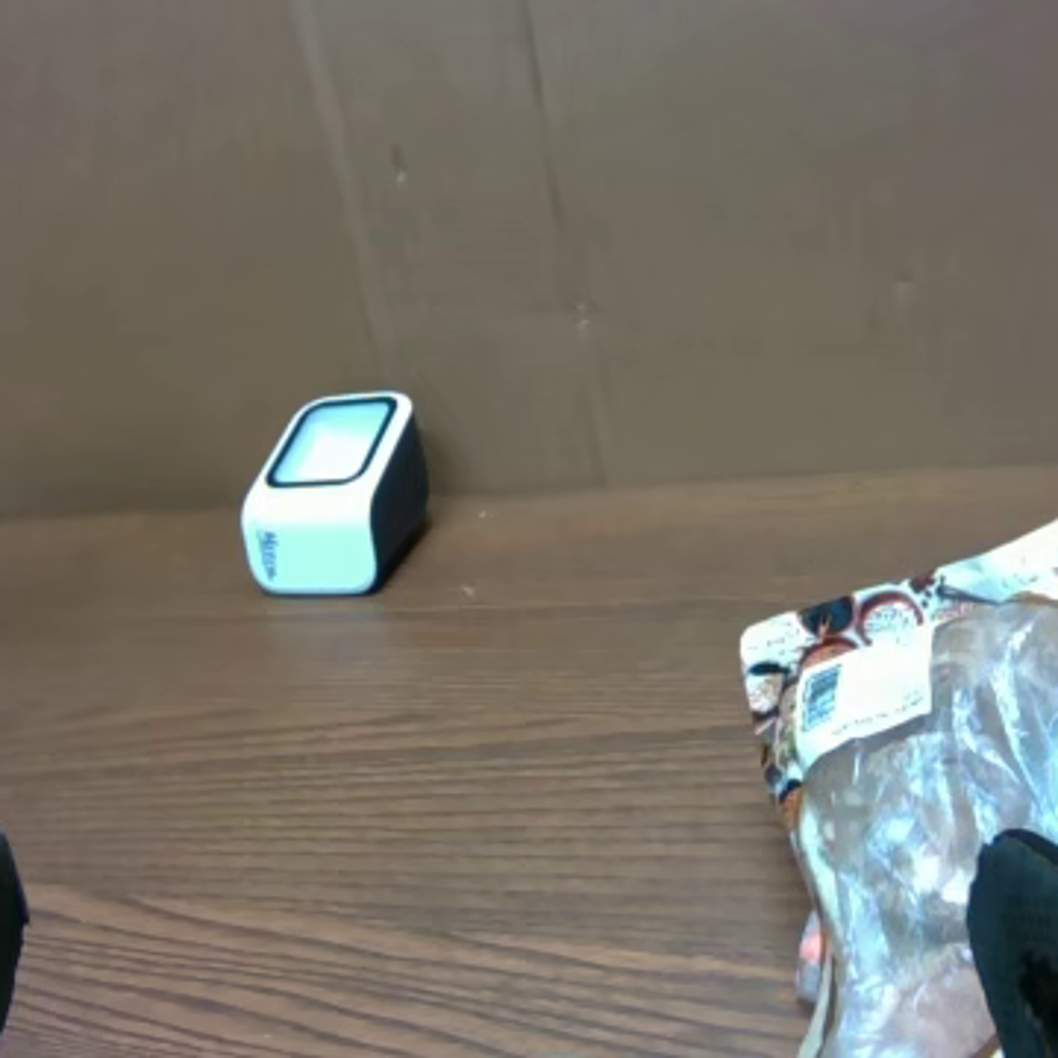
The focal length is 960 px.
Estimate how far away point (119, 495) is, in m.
0.795
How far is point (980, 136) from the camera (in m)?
0.493
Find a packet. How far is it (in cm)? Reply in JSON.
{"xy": [1000, 695], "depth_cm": 23.7}
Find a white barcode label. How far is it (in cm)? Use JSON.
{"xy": [862, 689], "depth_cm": 26.9}
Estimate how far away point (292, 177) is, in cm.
62.1
